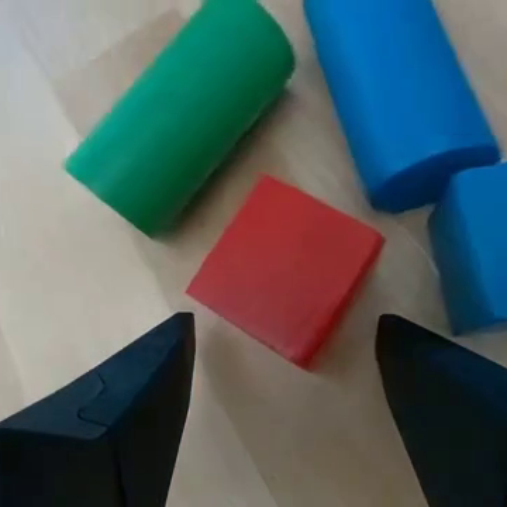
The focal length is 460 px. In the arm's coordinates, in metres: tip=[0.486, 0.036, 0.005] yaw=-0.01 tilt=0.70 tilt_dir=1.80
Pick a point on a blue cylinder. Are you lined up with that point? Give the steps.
Blue cylinder: at (413, 121)
Spot straight below the gripper: (292, 337)
Gap right in the image ≈ 0.030 m
Gap up in the image ≈ 0.038 m
Image right, in the arm's axes = (cos(yaw), sin(yaw)) = (cos(-0.01), sin(-0.01)) = (1.000, -0.010)
Image up, in the arm's axes = (-sin(yaw), cos(yaw)) = (0.010, 1.000)
Move = gap right × image right + gap up × image up = 0.030 × (1.000, -0.010) + 0.038 × (0.010, 1.000) = (0.030, 0.038) m
New position = tip + move = (0.486, 0.036) + (0.030, 0.038) = (0.516, 0.074) m
Length of the move = √(0.030² + 0.038²) = 0.048 m
Lined up (within 0.02 m)? 0.048 ≥ 0.02, so no
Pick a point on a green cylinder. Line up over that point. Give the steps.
Green cylinder: at (144, 161)
Spot straight below the gripper: (292, 337)
Gap right in the image ≈ -0.030 m
Gap up in the image ≈ 0.038 m
Image right, in the arm's axes = (cos(yaw), sin(yaw)) = (cos(-0.01), sin(-0.01)) = (1.000, -0.010)
Image up, in the arm's axes = (-sin(yaw), cos(yaw)) = (0.010, 1.000)
Move = gap right × image right + gap up × image up = -0.030 × (1.000, -0.010) + 0.038 × (0.010, 1.000) = (-0.030, 0.038) m
New position = tip + move = (0.486, 0.036) + (-0.030, 0.038) = (0.456, 0.074) m
Length of the move = √((-0.030)² + 0.038²) = 0.048 m
Lined up to begin with (within 0.02 m)? 0.048 ≥ 0.02, so no
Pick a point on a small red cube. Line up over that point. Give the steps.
Small red cube: at (292, 258)
Spot straight below the gripper: (292, 337)
Gap right in the image ≈ 0.004 m
Gap up in the image ≈ 0.011 m
Image right, in the arm's axes = (cos(yaw), sin(yaw)) = (cos(-0.01), sin(-0.01)) = (1.000, -0.010)
Image up, in the arm's axes = (-sin(yaw), cos(yaw)) = (0.010, 1.000)
Move = gap right × image right + gap up × image up = 0.004 × (1.000, -0.010) + 0.011 × (0.010, 1.000) = (0.004, 0.011) m
New position = tip + move = (0.486, 0.036) + (0.004, 0.011) = (0.490, 0.047) m
Length of the move = √(0.004² + 0.011²) = 0.012 m
Lined up to begin with (within 0.02 m)? 0.012 < 0.02, so yes
